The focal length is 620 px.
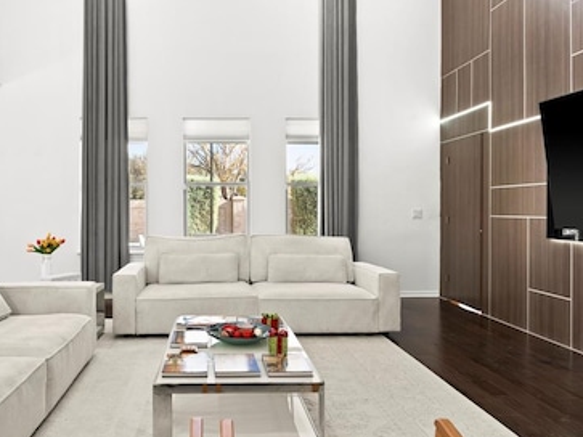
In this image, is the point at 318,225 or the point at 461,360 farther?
the point at 318,225

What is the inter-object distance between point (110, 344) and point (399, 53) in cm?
471

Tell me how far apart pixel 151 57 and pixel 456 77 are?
336 cm

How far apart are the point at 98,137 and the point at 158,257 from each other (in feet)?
6.43

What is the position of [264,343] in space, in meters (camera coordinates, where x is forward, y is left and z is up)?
(3.38, 0.15, -0.67)

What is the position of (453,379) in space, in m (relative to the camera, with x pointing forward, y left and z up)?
(3.98, -0.99, -0.99)

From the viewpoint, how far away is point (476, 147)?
248 inches

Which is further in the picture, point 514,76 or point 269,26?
point 269,26

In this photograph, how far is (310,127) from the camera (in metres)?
7.31

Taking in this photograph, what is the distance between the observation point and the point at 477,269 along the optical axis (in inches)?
250

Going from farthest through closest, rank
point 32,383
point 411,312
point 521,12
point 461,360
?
1. point 411,312
2. point 521,12
3. point 461,360
4. point 32,383

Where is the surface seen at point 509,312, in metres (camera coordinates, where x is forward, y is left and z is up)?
(5.67, -1.88, -0.82)

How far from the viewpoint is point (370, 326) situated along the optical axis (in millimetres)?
5178

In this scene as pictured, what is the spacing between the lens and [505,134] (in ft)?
18.6

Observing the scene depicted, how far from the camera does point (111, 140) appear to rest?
6.83 m

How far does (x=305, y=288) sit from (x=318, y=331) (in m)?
0.41

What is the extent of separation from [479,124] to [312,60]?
80.6 inches

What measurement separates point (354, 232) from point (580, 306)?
115 inches

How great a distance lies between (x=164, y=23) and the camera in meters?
6.99

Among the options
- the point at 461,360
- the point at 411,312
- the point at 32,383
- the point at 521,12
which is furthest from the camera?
the point at 411,312

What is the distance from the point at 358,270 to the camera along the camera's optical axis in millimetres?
5669

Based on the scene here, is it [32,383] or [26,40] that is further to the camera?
[26,40]

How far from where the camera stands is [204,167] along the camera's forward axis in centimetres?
717
